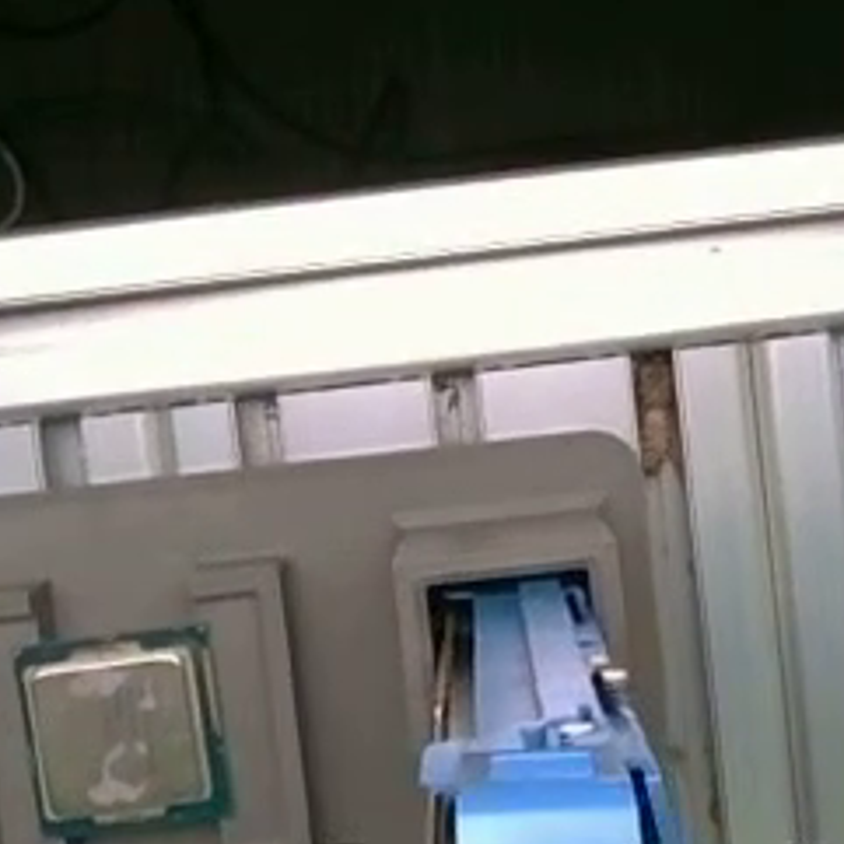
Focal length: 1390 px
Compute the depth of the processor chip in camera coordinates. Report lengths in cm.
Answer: approx. 25.9 centimeters
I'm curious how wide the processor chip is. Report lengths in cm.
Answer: approx. 3.4 centimeters
